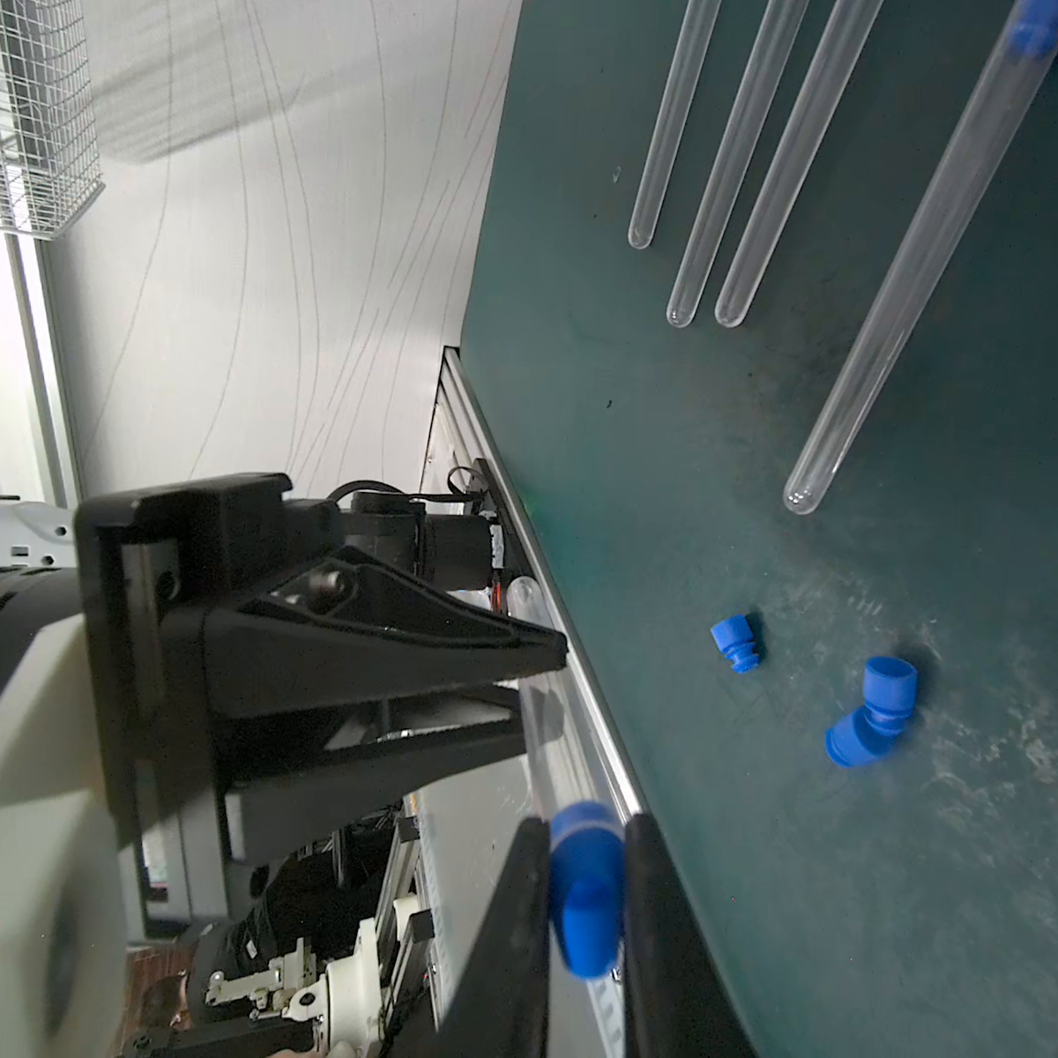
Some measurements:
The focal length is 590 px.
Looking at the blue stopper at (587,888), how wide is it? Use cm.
1.0 cm, roughly.
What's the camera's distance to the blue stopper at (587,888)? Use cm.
About 8.0 cm.
